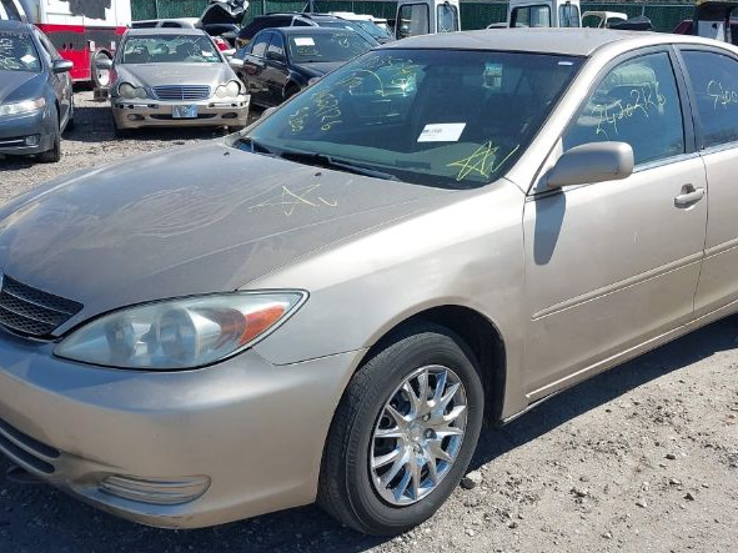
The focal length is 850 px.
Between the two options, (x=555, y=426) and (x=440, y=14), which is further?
(x=440, y=14)

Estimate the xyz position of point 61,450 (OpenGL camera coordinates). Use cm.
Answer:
(-91, -51, -254)

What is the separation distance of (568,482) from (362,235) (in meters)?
1.41

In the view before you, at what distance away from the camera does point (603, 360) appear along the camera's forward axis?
3593 millimetres

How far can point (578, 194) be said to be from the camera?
3.31 meters

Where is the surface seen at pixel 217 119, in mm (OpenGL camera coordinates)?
(-1977, 2062, -11152)

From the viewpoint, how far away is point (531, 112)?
134 inches

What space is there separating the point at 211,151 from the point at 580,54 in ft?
5.61

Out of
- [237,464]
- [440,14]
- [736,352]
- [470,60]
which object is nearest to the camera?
[237,464]

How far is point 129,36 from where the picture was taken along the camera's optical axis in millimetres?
12593

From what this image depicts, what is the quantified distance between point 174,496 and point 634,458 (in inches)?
79.6

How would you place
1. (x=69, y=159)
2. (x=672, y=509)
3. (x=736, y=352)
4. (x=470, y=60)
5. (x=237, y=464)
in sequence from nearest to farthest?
(x=237, y=464) → (x=672, y=509) → (x=470, y=60) → (x=736, y=352) → (x=69, y=159)

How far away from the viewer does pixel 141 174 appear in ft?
11.9

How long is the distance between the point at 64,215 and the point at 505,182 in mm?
1646

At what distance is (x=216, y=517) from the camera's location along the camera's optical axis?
2527 mm

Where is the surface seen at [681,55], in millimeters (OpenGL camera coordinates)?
(1490, 1055, -4009)

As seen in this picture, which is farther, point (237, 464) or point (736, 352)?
point (736, 352)

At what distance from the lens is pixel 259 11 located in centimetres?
3954

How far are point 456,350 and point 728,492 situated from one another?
52.7 inches

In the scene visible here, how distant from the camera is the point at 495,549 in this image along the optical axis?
295 cm

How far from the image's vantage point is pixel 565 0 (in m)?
17.0

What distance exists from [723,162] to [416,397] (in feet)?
6.85

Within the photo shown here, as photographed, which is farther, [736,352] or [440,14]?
[440,14]
